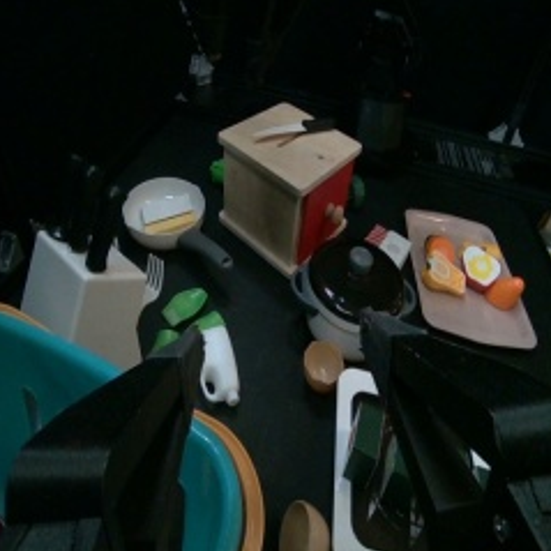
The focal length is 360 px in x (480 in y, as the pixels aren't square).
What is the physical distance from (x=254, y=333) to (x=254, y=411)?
79 millimetres

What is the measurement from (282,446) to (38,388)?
0.679ft

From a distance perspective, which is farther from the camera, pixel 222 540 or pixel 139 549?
pixel 222 540

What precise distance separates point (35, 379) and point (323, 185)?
33.6cm

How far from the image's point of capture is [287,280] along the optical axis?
0.48 meters

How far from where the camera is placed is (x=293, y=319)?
437mm

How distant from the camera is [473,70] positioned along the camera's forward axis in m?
0.74

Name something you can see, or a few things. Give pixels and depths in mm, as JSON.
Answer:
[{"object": "pale pink plate", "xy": [522, 321], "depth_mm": 463}]

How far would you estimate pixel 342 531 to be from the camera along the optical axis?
10.69 inches

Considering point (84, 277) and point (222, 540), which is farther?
point (84, 277)

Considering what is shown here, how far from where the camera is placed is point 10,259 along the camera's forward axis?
43.7 cm

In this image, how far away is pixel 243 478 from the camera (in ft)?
0.66

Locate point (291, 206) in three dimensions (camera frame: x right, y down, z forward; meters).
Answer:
(0.020, -0.063, 0.442)

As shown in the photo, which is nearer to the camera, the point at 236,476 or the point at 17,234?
the point at 236,476

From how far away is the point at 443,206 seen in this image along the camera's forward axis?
62.1 cm

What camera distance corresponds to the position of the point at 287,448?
0.34 metres

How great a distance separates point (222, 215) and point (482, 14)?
597 millimetres

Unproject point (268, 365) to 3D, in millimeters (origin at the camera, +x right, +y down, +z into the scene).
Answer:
(-8, 74, 395)
